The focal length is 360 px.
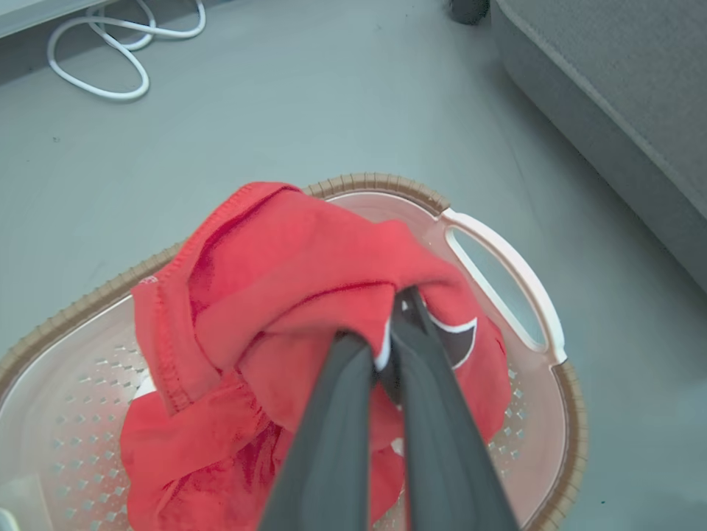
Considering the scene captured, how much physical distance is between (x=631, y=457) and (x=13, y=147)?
732mm

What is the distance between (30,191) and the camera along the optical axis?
0.398m

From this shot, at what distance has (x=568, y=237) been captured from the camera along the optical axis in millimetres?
409

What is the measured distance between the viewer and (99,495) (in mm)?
241

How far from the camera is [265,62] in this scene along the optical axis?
46.9 cm

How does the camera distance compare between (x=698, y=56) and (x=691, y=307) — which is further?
(x=691, y=307)

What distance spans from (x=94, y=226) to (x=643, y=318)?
604 millimetres

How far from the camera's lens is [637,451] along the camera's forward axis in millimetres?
333

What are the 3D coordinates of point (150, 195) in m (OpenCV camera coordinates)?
(-0.215, -0.075, 0.403)

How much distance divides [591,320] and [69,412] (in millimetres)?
466

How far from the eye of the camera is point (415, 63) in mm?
486

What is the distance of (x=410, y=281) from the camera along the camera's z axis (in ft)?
0.307

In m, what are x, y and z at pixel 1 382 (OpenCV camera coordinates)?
(-0.183, 0.061, 0.200)

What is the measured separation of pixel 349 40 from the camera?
1.613ft

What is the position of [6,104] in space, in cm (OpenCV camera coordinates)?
(-39.9, -18.5, 43.0)

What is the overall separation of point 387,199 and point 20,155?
423 millimetres

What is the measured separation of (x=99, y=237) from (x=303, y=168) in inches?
8.59

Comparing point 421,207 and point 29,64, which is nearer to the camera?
point 421,207

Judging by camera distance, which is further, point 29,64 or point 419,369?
point 29,64

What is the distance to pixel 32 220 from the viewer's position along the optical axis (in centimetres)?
38.8

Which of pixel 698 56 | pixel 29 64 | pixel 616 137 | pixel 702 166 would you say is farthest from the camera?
pixel 29 64

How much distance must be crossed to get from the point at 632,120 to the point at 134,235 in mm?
497

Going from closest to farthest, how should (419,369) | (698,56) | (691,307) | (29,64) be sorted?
(419,369), (698,56), (691,307), (29,64)
